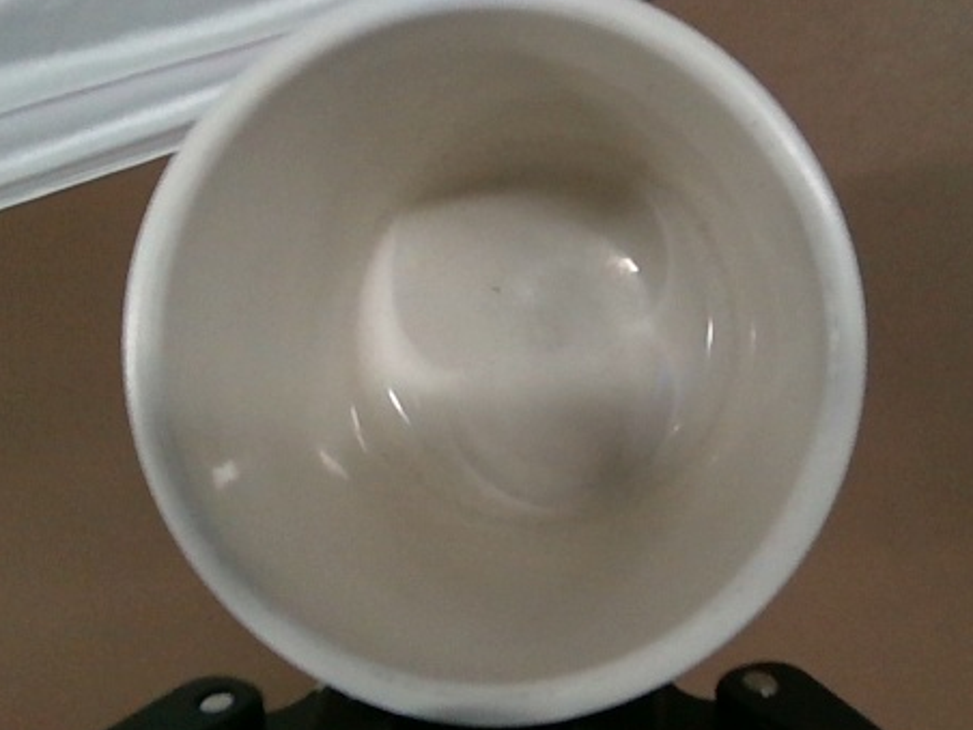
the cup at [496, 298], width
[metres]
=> roughly 0.092 metres
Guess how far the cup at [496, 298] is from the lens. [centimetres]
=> 18.5 centimetres or so.
